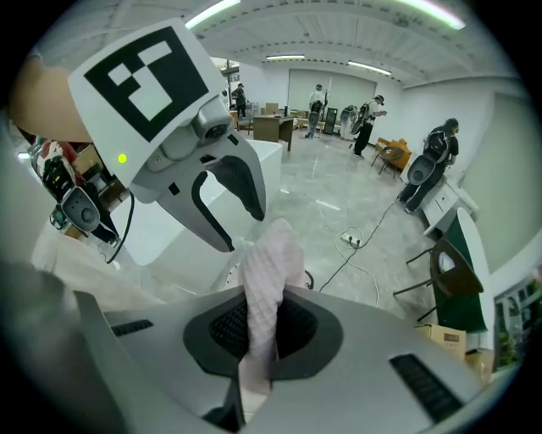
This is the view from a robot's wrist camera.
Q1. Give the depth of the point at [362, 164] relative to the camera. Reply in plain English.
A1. From the viewpoint of this photo, the point at [362, 164] is 2.46 m away.

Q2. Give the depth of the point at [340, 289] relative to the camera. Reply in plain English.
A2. From the viewpoint of this photo, the point at [340, 289] is 0.85 m away.

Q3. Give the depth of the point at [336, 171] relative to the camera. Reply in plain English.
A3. From the viewpoint of this photo, the point at [336, 171] is 2.09 m away.

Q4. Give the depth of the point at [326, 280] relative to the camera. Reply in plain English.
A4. From the viewpoint of this photo, the point at [326, 280] is 0.90 m away.

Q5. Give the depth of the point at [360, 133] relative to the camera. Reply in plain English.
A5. From the viewpoint of this photo, the point at [360, 133] is 2.40 m away.

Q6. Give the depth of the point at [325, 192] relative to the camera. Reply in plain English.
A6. From the viewpoint of this photo, the point at [325, 192] is 1.64 m away.

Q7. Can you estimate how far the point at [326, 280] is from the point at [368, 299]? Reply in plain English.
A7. Measured in 3D, the distance from the point at [368, 299] to the point at [326, 280] is 0.41 m.

